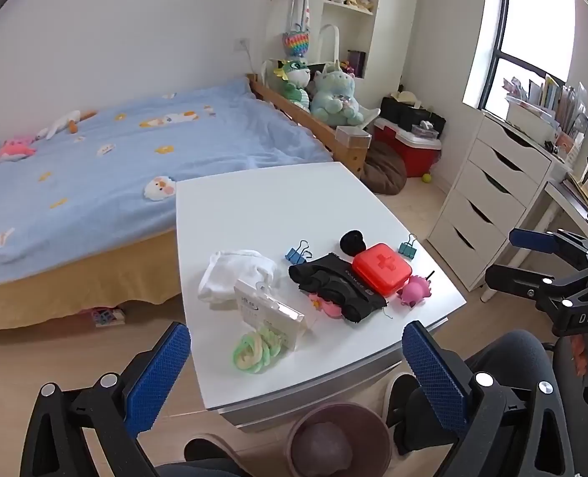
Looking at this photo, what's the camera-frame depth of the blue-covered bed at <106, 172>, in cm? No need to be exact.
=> roughly 60 cm
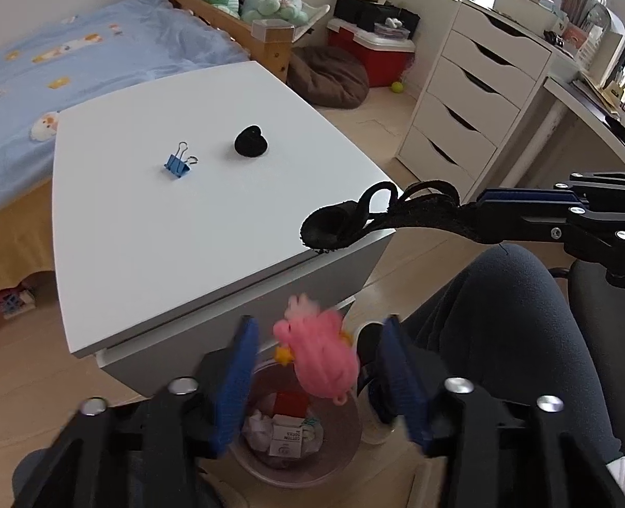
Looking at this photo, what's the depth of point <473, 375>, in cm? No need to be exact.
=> roughly 26 cm
